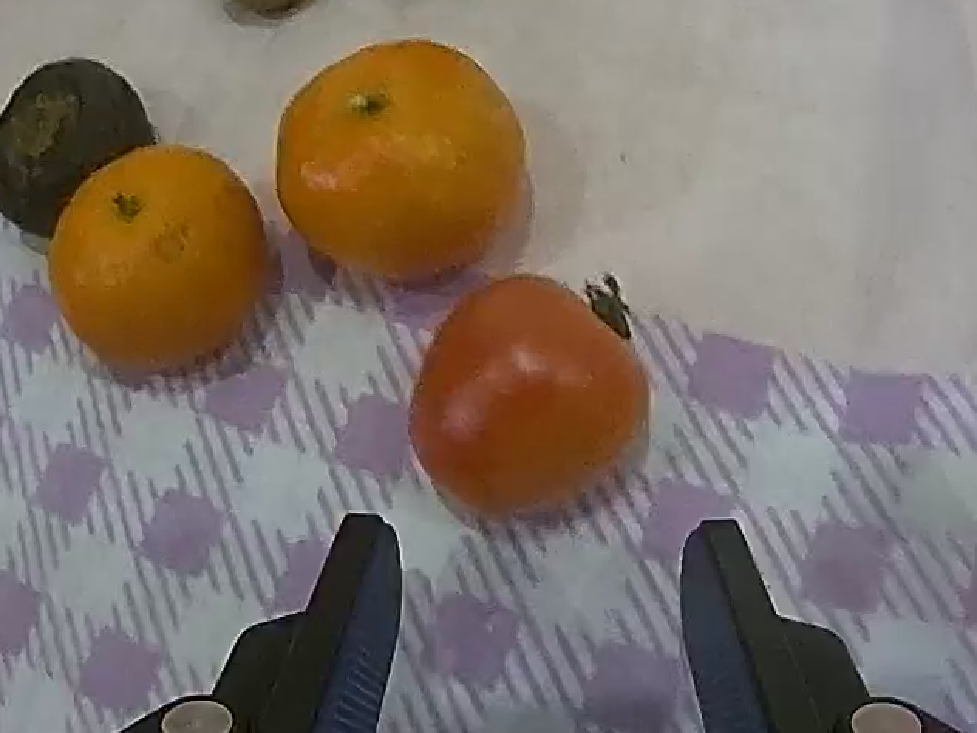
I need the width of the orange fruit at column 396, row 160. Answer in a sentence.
A grasp on the orange fruit at column 396, row 160 requires a jaw opening of about 1.5 inches.
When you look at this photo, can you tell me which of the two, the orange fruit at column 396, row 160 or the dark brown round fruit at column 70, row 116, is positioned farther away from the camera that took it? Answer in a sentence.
Between the orange fruit at column 396, row 160 and the dark brown round fruit at column 70, row 116, the one lying at greater depth is the dark brown round fruit.
